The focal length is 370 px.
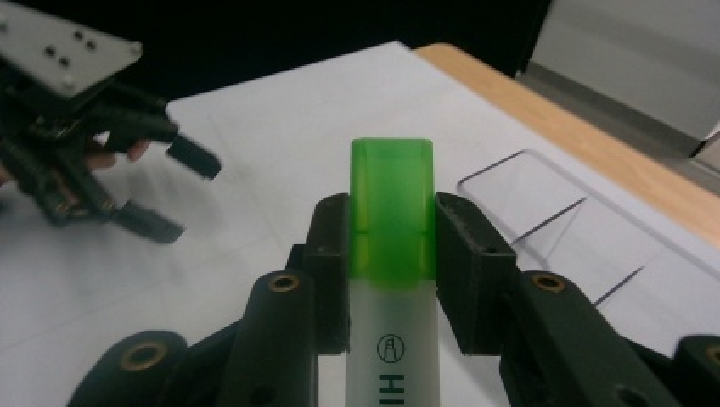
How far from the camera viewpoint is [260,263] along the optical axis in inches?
11.16

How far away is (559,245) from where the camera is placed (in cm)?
29.9

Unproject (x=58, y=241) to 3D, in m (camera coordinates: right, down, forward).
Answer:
(-0.240, 0.031, 0.292)

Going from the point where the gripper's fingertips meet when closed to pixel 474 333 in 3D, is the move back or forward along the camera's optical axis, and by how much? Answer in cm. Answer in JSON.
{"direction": "back", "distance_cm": 4.0}

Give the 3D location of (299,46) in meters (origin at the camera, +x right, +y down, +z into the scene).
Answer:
(-0.145, -0.381, 0.895)

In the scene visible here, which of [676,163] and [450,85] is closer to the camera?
[450,85]

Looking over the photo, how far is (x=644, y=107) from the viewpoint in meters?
1.381

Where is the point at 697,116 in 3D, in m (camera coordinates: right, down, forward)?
(1.158, -0.299, 1.258)

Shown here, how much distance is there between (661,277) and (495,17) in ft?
3.812

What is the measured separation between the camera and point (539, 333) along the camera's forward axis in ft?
0.189

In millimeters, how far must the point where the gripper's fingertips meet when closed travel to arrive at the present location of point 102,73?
214

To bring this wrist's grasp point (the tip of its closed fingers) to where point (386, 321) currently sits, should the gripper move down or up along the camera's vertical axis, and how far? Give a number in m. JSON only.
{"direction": "down", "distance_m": 0.018}

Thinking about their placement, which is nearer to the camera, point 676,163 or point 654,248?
point 654,248

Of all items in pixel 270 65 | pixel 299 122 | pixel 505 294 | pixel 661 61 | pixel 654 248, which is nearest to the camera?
pixel 505 294

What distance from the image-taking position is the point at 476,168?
0.361 metres

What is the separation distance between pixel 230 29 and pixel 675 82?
4.764 feet

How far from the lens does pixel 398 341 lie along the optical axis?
0.249 feet

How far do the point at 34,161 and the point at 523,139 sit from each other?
41.0cm

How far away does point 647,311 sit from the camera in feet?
0.846

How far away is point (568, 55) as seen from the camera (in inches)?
60.73

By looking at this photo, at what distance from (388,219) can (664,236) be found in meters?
0.336

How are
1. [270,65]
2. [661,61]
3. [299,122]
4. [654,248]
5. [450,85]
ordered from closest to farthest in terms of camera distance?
[654,248] → [299,122] → [450,85] → [270,65] → [661,61]

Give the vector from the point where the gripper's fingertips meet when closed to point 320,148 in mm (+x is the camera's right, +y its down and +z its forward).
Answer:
(-49, -63, 267)

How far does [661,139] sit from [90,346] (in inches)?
69.19

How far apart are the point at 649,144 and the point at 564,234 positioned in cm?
142.0

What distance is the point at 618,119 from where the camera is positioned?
4.808ft

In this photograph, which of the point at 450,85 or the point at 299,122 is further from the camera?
the point at 450,85
